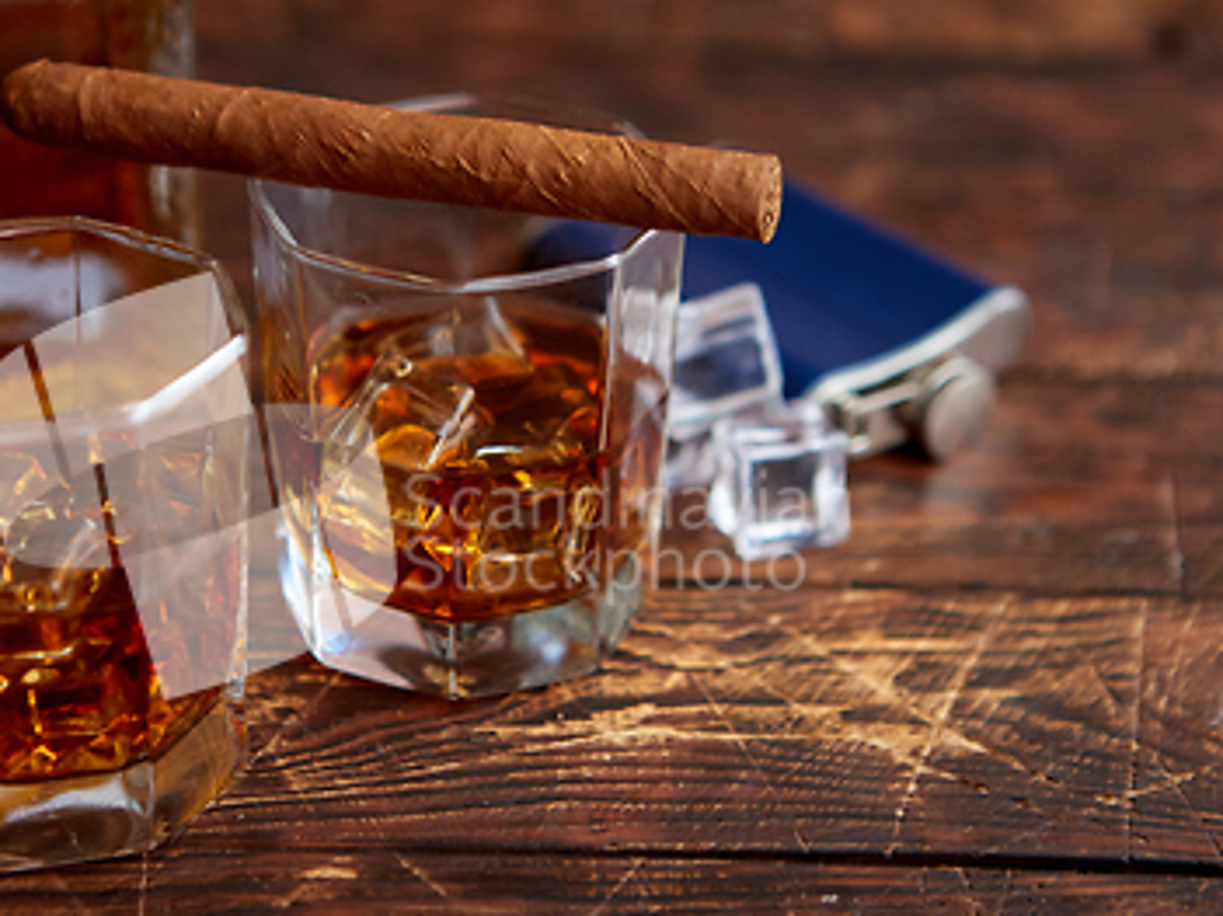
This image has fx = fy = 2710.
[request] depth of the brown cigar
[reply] 0.473m
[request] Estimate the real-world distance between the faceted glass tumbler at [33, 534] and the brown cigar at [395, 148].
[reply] 0.093m
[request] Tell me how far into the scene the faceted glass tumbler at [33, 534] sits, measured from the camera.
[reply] 0.450m
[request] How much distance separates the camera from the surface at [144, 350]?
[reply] 0.469m
